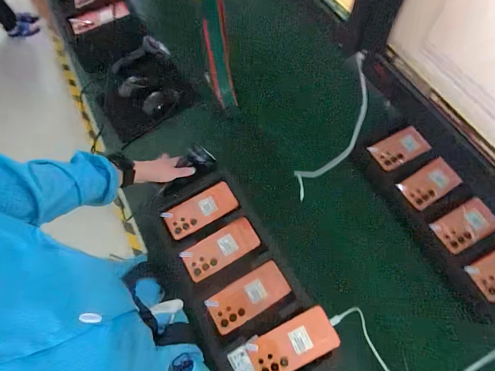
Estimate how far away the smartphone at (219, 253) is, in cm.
62.3
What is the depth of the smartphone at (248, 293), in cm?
57.7
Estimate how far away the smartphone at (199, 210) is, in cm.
65.6
